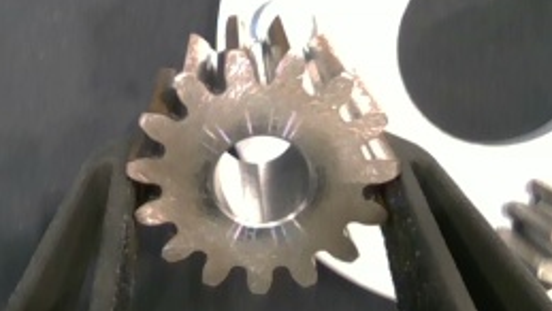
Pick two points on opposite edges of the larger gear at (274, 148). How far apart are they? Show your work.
Physical size: about 3.8 cm
Opposite edges: (205, 260), (333, 54)
Size in pixels = sqrt((333 - 205)^2 + (260 - 54)^2) = 243 px
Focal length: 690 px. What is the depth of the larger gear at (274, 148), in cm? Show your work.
Depth = focal length * physical size / size in pixels = 690 * 3.8 / 243 = 10.8 cm
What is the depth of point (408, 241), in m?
0.102
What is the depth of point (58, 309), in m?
0.089
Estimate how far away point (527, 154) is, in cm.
17.0
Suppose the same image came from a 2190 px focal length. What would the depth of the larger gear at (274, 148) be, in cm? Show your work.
Depth = focal length * physical size / size in pixels = 2190 * 3.8 / 243 = 34.2 cm
